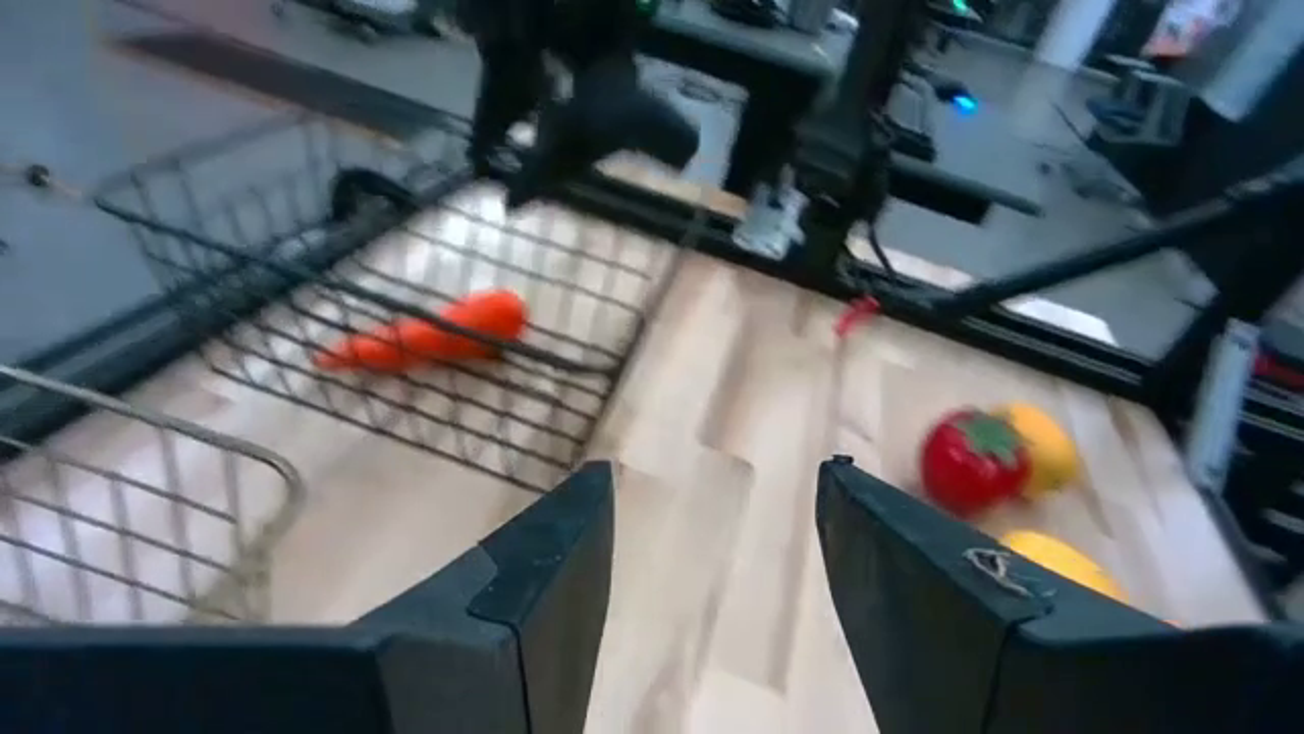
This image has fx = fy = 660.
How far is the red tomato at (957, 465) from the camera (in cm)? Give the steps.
Physical size ≈ 7.0 cm
Endpoints: (921, 482), (1019, 438)
Apparent size = √((1019 - 921)² + (482 - 438)²) = 107 px
Distance = focal length × physical size / apparent size = 660 × 7.0 / 107 = 43.2 cm
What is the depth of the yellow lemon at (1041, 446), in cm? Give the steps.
Physical size ≈ 6.3 cm
Endpoints: (1025, 403), (1056, 487)
Apparent size = √((1056 - 1025)² + (487 - 403)²) = 90 px
Distance = focal length × physical size / apparent size = 660 × 6.3 / 90 = 46.2 cm
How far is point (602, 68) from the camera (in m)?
0.316
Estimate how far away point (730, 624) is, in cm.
35.3
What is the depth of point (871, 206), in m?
0.622
